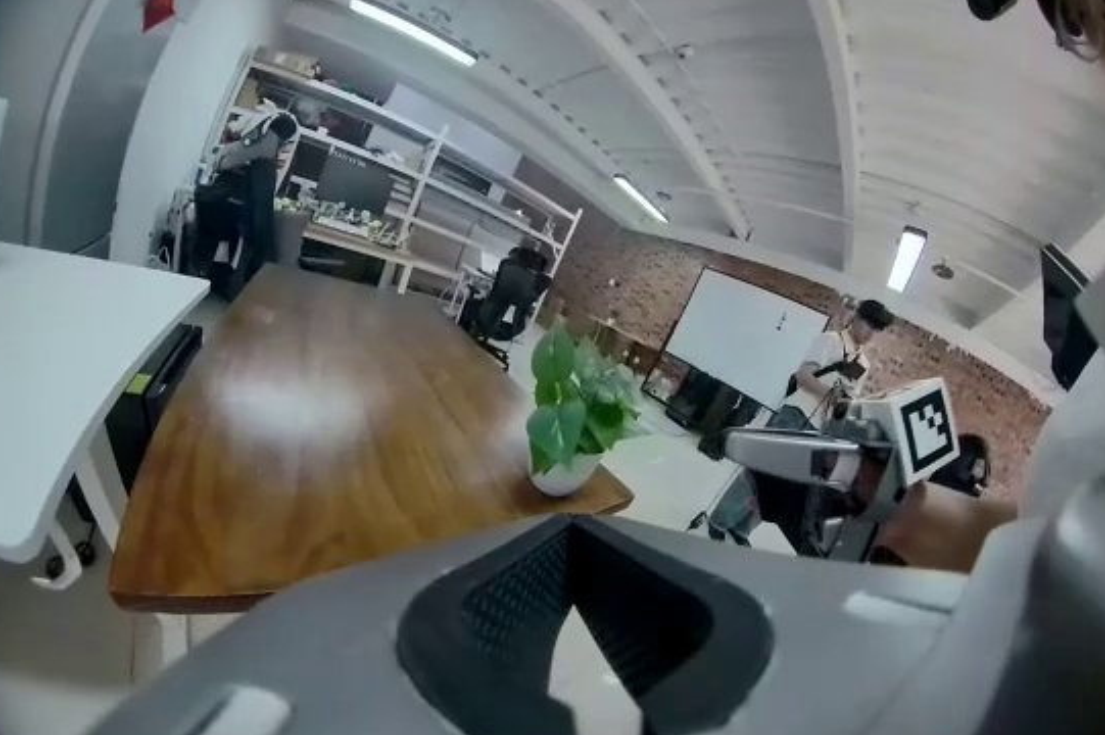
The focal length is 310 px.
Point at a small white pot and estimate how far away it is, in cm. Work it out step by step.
Location: (562, 480)
Edge pixels: (534, 485), (595, 469)
Size in pixels = sqrt((595 - 534)^2 + (485 - 469)^2) = 63 px
Actual size: about 8.3 cm
Distance = focal length * actual size / size in pixels = 310 * 8.3 / 63 = 40.8 cm
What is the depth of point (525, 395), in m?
0.686
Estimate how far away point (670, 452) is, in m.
2.856
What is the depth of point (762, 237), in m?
3.774
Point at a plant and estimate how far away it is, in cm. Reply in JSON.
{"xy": [585, 397], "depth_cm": 33.2}
